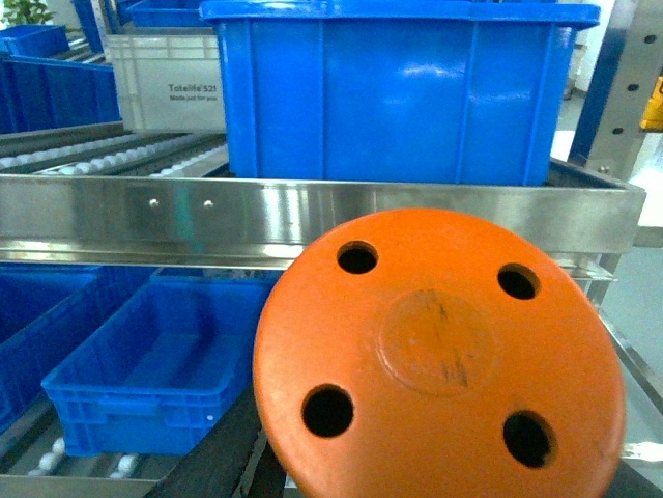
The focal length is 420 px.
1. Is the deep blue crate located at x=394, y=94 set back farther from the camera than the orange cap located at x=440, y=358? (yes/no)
yes
